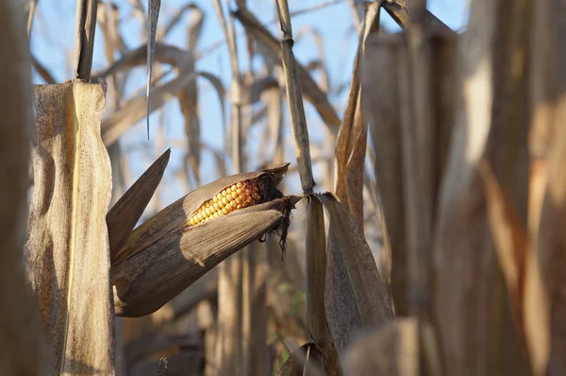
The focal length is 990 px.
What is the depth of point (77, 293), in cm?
96.7
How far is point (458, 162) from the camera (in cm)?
71.1
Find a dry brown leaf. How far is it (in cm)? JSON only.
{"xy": [72, 227], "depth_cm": 98.6}
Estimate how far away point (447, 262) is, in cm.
71.5
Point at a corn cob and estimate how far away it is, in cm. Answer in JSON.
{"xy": [229, 201], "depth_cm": 104.3}
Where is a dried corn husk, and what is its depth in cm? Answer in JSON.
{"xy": [188, 246], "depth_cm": 100.6}
